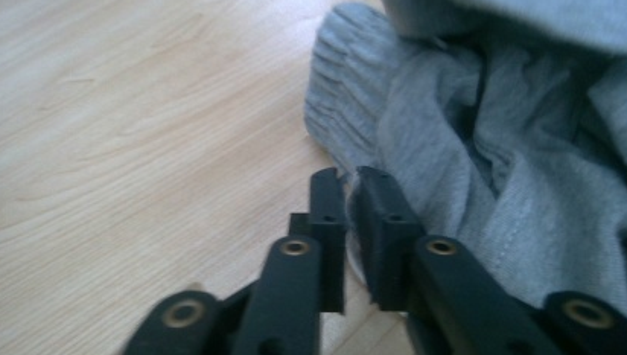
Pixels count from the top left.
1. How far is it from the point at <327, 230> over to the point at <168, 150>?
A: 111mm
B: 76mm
A: 111mm
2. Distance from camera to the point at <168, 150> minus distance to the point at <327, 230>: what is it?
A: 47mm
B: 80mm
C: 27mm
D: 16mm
B: 80mm
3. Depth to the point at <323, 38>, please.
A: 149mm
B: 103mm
A: 149mm
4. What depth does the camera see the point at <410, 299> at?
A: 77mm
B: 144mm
A: 77mm
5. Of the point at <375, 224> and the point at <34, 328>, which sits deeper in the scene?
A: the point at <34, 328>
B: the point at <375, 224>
A: the point at <34, 328>
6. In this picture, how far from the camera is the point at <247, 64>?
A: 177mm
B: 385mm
A: 177mm
